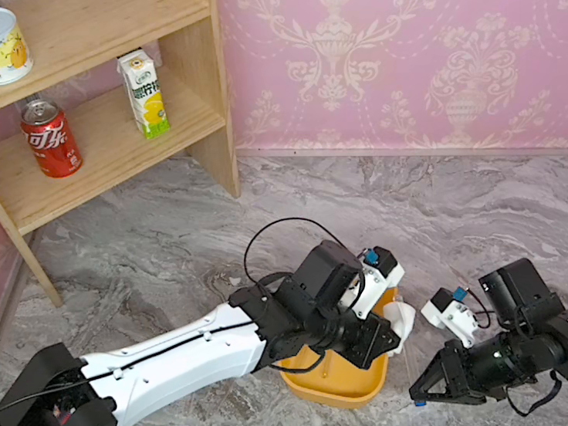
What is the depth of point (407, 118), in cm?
119.6
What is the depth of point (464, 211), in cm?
113.7
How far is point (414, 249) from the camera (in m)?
1.07
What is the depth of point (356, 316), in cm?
72.3
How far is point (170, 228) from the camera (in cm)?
111.2
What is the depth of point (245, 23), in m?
1.03
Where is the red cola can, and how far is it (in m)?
(56, 147), 0.847 m
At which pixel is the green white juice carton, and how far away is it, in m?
(138, 71), 0.865 m
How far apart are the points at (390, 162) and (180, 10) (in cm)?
57.0
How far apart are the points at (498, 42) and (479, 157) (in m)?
0.26
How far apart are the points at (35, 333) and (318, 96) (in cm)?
67.7
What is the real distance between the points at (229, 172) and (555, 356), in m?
0.68
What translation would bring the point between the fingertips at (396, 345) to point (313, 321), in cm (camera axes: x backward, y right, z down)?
12.6, -11.8, -5.8
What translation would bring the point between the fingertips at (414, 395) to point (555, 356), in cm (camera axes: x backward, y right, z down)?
18.3, 10.6, -10.0
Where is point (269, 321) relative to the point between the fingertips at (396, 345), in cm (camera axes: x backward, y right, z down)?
20.1, -16.6, -7.3
